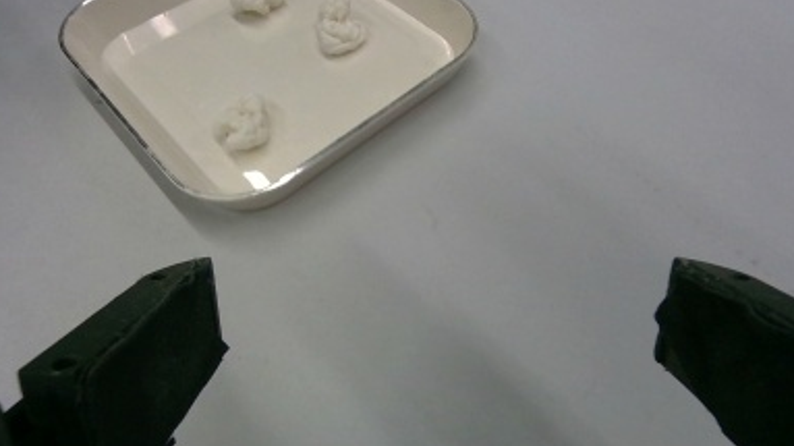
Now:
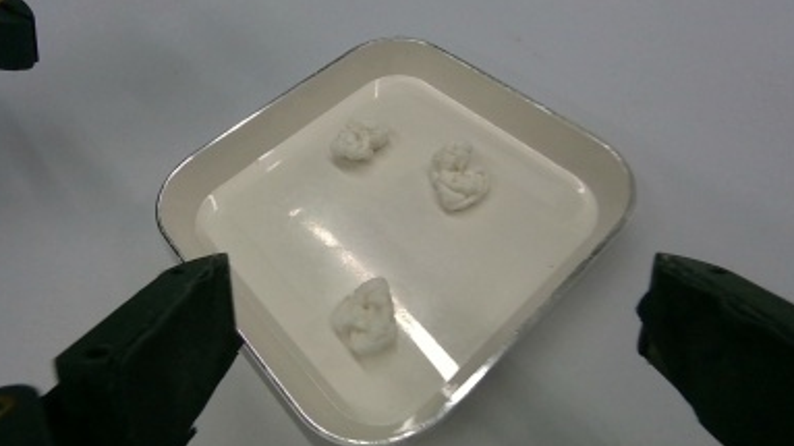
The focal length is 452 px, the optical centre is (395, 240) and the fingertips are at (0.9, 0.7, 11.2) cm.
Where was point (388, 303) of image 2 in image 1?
[261, 111]
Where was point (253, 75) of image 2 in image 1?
out of view
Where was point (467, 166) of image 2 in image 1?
[346, 18]
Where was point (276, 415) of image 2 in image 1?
[158, 197]
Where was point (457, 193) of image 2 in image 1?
[334, 38]
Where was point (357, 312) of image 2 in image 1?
[233, 115]
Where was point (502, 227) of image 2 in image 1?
[371, 69]
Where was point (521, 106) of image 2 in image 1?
out of view
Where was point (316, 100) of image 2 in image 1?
out of view
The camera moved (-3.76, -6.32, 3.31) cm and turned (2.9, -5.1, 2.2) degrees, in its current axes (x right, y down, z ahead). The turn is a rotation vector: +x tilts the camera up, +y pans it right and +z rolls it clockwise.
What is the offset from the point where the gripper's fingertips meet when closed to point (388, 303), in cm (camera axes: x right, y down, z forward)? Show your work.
Match in image 1: (261, 111)
Lens distortion: small
Without the rotation = (261, 111) rotated by (-2.9, 5.1, -2.2) degrees = (301, 142)
Parallax in y = 142 - 303 = -161 px
Pixels from centre = 142 - 240 = -98 px
Depth = (focal length * move down - pixels from centre * move ahead) / parallax = (452 * (-6.32) - (-98) * 3.31) / (-161) = (-2856.64 - (-324.38)) / (-161) = -2532.26 / (-161) = 15.7 cm
Right of the camera = (x - centre x) * depth / focal length = (388 - 395) * 15.7 / 452 = -0.2 cm
Down from the camera = (y - centre y) * depth / focal length = (303 - 240) * 15.7 / 452 = 2.2 cm
From the fingertips = (right, down, depth) - fingertips = (-0.2, 2.2, 15.7) - (0.9, 0.7, 11.2) = (-1.1, 1.5, 4.5) cm
Between the fingers? no
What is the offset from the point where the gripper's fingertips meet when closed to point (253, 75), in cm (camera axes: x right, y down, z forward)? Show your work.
Match in image 1: out of view, so can't triangulate
Estimated depth: about 24.9 cm
Right of the camera = (x - centre x) * depth / focal length = (253 - 395) * 24.9 / 452 = -7.8 cm
Down from the camera = (y - centre y) * depth / focal length = (75 - 240) * 24.9 / 452 = -9.1 cm
From the fingertips = (right, down, depth) - fingertips = (-7.8, -9.1, 24.9) - (0.9, 0.7, 11.2) = (-8.7, -9.8, 13.7) cm
Between the fingers? no
